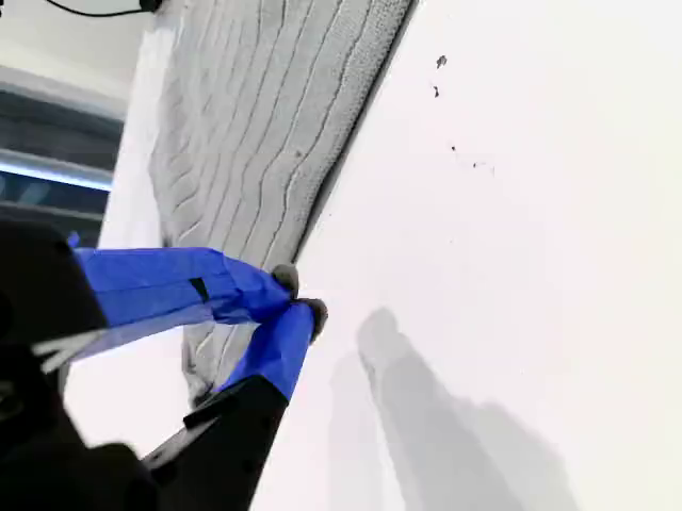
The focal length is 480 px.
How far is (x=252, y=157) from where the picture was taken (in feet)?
0.763

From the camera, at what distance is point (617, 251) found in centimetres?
9.2

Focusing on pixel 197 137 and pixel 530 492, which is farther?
pixel 197 137

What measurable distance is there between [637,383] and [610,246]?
2.6 centimetres

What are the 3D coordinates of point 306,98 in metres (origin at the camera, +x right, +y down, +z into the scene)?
(-0.015, -0.063, 0.194)

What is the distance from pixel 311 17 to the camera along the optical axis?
19.3 centimetres

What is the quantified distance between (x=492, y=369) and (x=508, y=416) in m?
0.011

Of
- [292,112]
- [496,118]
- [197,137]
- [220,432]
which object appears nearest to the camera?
[220,432]

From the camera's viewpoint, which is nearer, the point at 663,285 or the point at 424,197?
the point at 663,285

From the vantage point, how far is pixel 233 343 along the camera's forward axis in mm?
218

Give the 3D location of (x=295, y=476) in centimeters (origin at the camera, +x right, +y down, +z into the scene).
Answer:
(-1.8, 8.0, 17.5)

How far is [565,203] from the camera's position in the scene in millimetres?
101

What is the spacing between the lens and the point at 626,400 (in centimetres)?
8.9

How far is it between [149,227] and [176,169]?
0.082 m

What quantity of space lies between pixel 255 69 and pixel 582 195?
18.8cm

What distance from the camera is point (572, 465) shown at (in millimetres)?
96

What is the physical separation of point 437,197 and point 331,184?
0.054 metres

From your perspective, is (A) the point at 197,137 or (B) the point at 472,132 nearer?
(B) the point at 472,132

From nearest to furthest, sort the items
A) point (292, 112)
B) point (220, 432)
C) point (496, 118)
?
1. point (220, 432)
2. point (496, 118)
3. point (292, 112)

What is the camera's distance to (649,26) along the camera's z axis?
9.0cm

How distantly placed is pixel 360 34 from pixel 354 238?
7.0 cm

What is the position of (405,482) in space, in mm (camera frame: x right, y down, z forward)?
(16, 62, 131)

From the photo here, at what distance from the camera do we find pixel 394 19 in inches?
5.95
